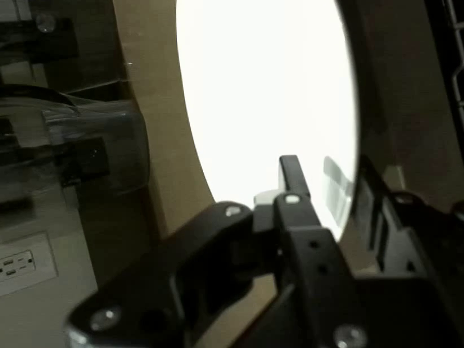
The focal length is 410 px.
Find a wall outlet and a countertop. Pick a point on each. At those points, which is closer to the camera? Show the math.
Wall outlet: pixel (8, 269), depth ≈ 65.8 cm
Countertop: pixel (147, 43), depth ≈ 48.8 cm
Comparison: 48.8 < 65.8
Answer: countertop
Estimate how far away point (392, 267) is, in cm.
11.8
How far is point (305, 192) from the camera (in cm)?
13.7
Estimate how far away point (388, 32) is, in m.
0.184
